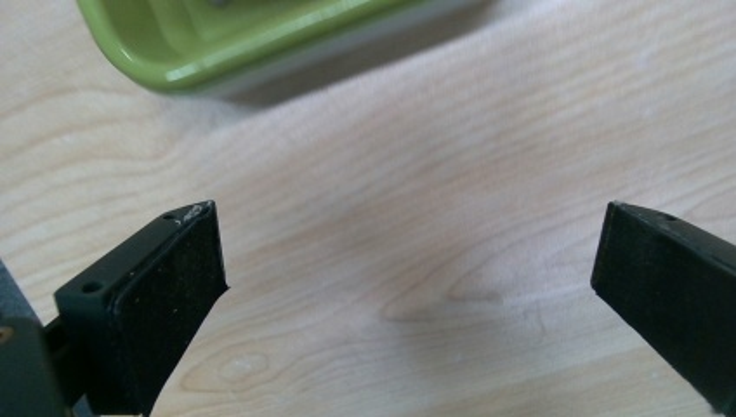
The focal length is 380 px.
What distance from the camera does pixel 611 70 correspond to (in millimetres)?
125

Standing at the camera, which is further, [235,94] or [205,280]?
[235,94]

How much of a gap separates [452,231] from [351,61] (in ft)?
0.24

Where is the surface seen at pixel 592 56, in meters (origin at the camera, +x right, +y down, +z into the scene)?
(0.075, -0.051, 0.125)

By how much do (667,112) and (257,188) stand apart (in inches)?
5.81

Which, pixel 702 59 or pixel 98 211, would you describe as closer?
pixel 702 59

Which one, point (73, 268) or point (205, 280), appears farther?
point (73, 268)

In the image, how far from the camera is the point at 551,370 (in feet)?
0.50

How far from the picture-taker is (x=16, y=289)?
0.17 metres

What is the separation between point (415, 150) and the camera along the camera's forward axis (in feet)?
0.45

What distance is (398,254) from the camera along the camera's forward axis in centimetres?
14.7

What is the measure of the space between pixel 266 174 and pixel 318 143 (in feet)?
0.08

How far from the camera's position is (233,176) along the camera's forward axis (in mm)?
145

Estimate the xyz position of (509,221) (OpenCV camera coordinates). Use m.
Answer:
(0.053, 0.005, 0.140)

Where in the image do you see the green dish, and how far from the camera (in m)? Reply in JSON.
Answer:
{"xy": [261, 44], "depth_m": 0.098}

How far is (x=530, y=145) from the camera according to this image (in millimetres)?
133

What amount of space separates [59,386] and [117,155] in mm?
122

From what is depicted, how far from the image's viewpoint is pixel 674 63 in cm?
12.3
